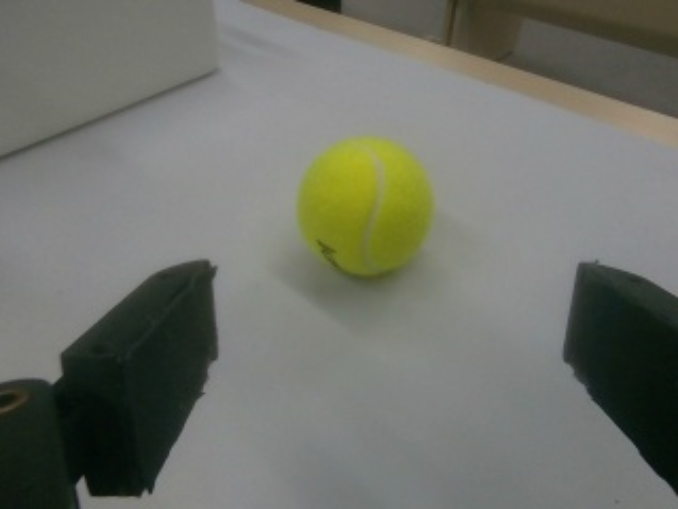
- the spot at x=22, y=234 observed depth: 26.4 cm.
- nearer the camera, the spot at x=439, y=32 or the spot at x=344, y=450: The spot at x=344, y=450.
- depth reading for the spot at x=81, y=132: 33.9 cm.
- the spot at x=482, y=185 depth: 30.0 cm.
- closer: the spot at x=619, y=469 or the spot at x=212, y=37: The spot at x=619, y=469.
- Distance (the spot at x=212, y=37, the spot at x=439, y=32): 210.6 cm.
- 3D distance between the spot at x=482, y=185 and the spot at x=344, y=450: 19.4 cm.
